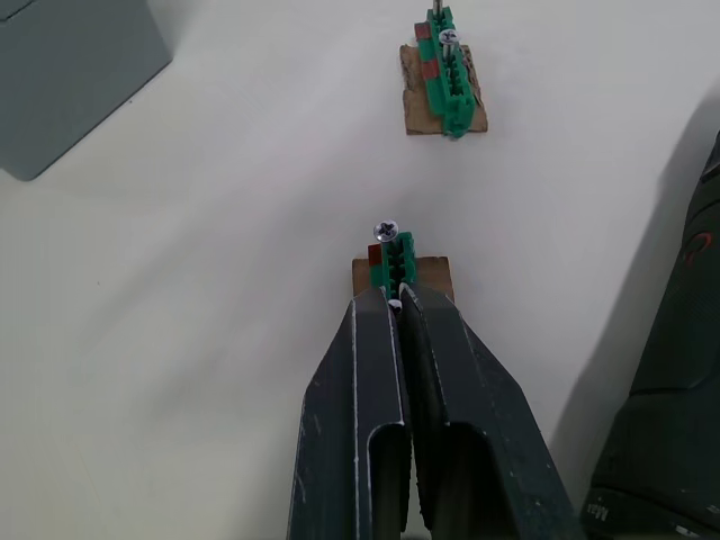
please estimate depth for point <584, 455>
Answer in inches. 4.2
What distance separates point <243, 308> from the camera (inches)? 4.9
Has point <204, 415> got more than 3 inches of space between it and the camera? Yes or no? yes
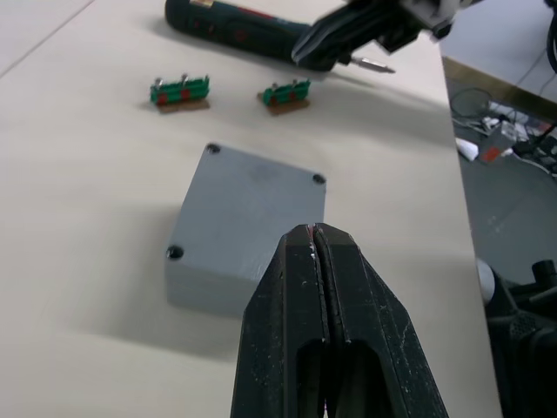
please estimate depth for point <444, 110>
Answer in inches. 15.6
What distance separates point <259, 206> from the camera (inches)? 7.0
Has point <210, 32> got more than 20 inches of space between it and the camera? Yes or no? no
